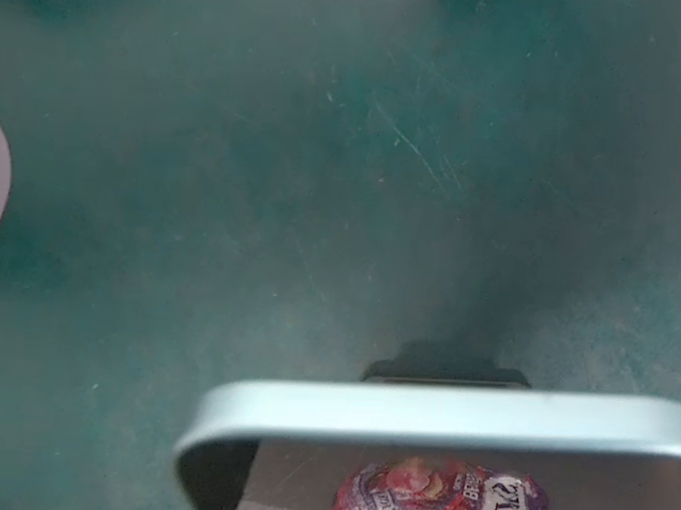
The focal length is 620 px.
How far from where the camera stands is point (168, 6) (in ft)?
0.908

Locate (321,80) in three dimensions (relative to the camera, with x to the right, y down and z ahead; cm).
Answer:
(-0.4, -6.6, 26.2)

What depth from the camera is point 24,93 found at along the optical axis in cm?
28.5

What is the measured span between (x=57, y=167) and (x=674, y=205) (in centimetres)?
24.9

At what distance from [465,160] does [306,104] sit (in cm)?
6.8

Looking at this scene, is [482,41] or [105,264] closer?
[482,41]

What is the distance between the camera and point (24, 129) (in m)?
0.284

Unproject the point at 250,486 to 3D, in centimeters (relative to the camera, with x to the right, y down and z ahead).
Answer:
(-1.1, 2.9, 8.7)

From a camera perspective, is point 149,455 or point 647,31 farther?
point 149,455

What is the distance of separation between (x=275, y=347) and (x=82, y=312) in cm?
7.8

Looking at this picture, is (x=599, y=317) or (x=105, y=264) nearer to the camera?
(x=599, y=317)

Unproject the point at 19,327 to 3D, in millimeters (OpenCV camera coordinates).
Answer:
(-123, 27, 277)

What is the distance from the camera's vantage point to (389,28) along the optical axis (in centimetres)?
25.8

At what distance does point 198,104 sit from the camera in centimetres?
27.1

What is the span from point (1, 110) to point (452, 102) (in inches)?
7.22

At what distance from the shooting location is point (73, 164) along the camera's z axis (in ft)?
0.913

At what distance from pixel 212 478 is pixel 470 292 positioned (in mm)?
171

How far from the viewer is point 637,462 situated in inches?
2.77

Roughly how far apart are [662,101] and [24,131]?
25.9 cm

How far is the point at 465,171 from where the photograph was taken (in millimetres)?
247

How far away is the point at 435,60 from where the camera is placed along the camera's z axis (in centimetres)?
25.3
